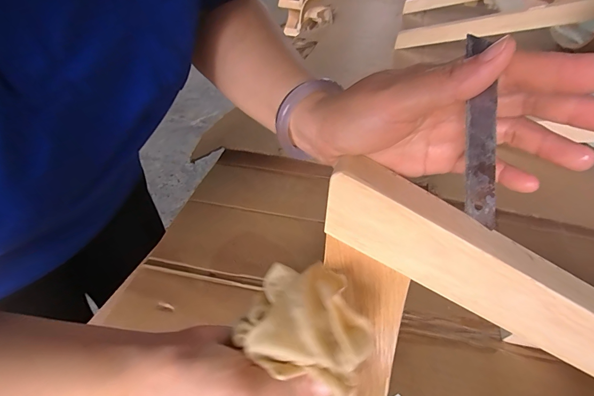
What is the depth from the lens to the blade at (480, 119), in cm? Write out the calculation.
Edges: (481, 37), (480, 224)
Physical span across the line of sight ≈ 10.3 cm
Apparent span = √((481 − 480)² + (224 − 37)²) = 187 px
Focal length ≈ 320 px
Distance = focal length × physical span / apparent span = 320 × 10.3 / 187 = 17.6 cm
